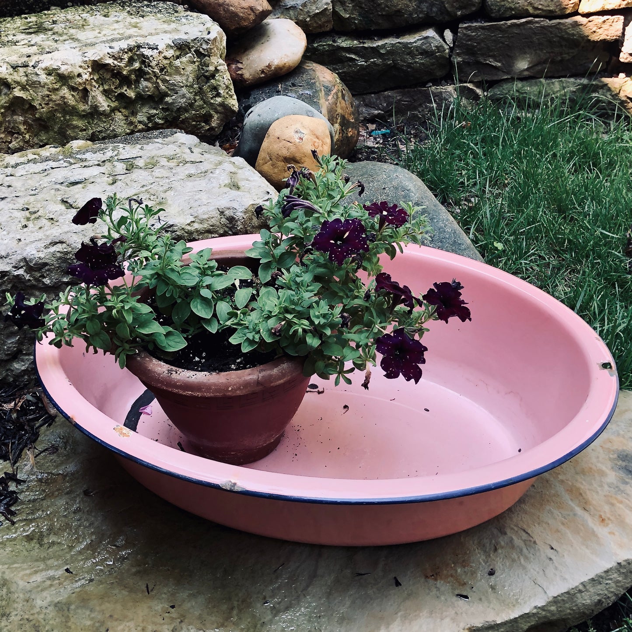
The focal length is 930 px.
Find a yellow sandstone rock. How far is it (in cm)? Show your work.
Pixel: (292, 147)
Endpoints: (260, 173), (324, 120)
Size in pixels = √((324 − 260)² + (173 − 120)²) = 83 px
Physical size ≈ 13.1 cm
Distance from the camera = focal length × physical size / size in pixels = 930 × 13.1 / 83 = 146.8 cm
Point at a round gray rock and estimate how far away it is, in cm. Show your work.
Pixel: (418, 196)
Endpoints: (350, 163), (481, 258)
Size in pixels = √((481 − 350)² + (258 − 163)²) = 162 px
Physical size ≈ 25.9 cm
Distance from the camera = focal length × physical size / size in pixels = 930 × 25.9 / 162 = 148.7 cm
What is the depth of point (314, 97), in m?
1.745
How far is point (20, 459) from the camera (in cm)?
111.8
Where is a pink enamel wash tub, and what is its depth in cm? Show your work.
Pixel: (380, 430)
Endpoints: (89, 434), (615, 385)
Size in pixels = √((615 − 89)² + (434 − 385)²) = 528 px
Physical size ≈ 61.0 cm
Distance from the camera = focal length × physical size / size in pixels = 930 × 61.0 / 528 = 107.4 cm
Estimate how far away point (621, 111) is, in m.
1.974
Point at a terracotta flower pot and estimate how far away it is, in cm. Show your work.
Pixel: (227, 397)
Endpoints: (136, 354), (285, 426)
Size in pixels = √((285 − 136)² + (426 − 354)²) = 165 px
Physical size ≈ 17.3 cm
Distance from the camera = focal length × physical size / size in pixels = 930 × 17.3 / 165 = 97.5 cm
